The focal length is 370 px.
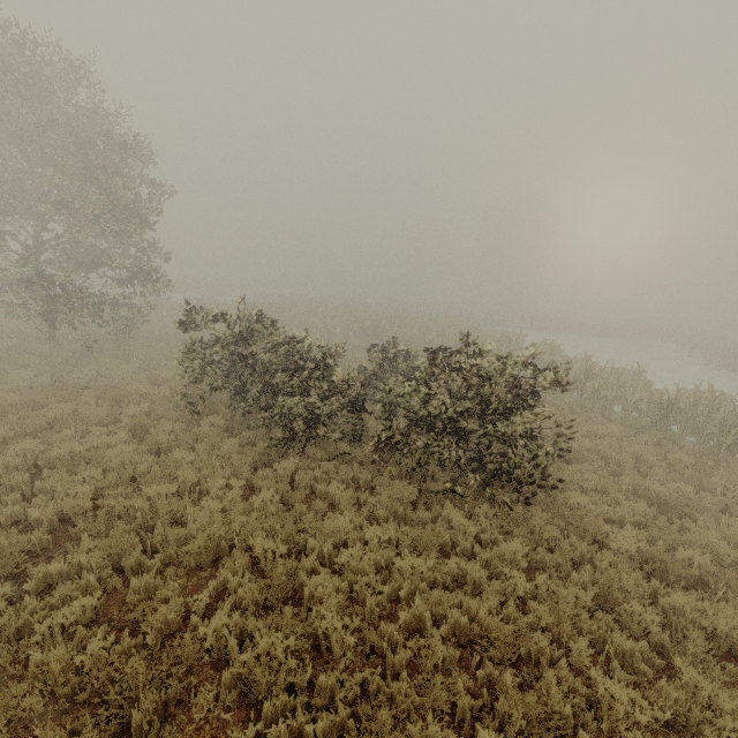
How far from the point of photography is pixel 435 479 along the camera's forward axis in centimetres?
884

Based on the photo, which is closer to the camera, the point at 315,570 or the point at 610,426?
the point at 315,570

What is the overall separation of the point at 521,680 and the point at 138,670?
4.42 metres

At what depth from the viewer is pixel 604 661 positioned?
16.5 ft

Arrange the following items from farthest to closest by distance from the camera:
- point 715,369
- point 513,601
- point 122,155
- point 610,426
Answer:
point 715,369, point 122,155, point 610,426, point 513,601

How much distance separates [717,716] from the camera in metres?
4.18

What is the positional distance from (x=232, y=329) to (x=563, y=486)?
915cm

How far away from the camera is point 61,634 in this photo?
4.55m

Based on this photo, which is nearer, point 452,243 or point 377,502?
point 377,502

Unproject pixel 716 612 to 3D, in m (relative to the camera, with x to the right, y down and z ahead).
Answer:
(5.27, 3.69, 5.59)

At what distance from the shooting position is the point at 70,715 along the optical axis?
3.63 meters

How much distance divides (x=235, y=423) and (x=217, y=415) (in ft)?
3.11

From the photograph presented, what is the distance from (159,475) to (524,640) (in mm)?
7042

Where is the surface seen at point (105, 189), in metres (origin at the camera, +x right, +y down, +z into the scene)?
(-10.01, -6.81, 14.02)

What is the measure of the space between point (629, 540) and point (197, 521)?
748cm

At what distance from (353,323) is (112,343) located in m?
16.1

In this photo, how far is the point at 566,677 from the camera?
4.46m

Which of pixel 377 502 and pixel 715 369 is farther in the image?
pixel 715 369

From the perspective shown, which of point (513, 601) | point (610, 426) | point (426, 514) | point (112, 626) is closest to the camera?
point (112, 626)

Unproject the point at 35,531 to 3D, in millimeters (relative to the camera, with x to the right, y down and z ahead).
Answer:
(-5396, 2619, 5965)

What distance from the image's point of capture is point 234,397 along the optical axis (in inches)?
449
